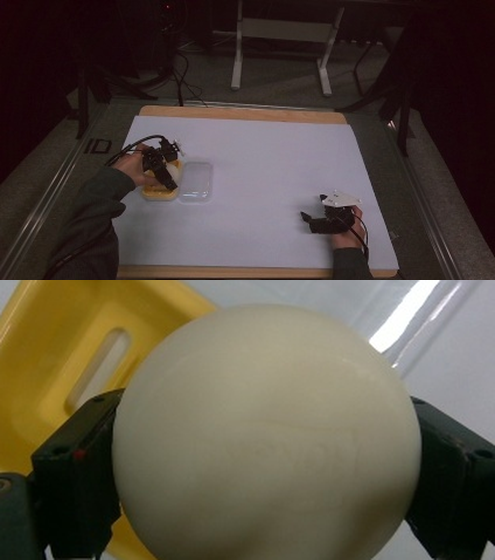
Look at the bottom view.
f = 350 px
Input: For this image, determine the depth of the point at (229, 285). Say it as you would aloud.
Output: One hundred forty-one millimetres
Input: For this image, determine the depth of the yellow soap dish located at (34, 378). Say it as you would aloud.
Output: One hundred thirty-two millimetres
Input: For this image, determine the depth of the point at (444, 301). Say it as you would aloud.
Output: One hundred fifty millimetres
